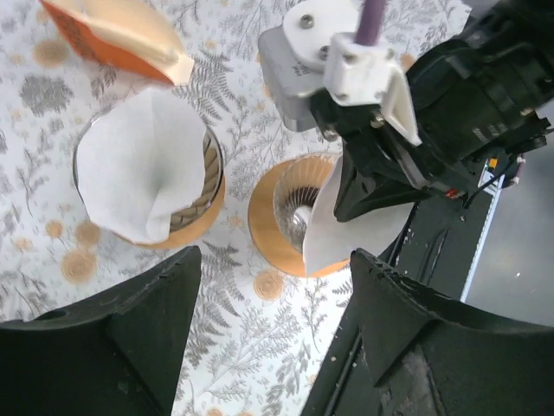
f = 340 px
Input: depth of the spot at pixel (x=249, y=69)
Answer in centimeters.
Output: 51.1
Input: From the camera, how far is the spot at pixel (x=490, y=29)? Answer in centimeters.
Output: 15.8
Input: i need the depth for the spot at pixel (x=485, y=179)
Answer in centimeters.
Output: 56.9
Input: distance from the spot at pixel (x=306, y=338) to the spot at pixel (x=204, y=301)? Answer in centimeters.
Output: 14.6
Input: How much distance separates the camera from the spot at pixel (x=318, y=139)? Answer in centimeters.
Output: 51.5
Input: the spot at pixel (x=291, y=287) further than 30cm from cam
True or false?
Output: true
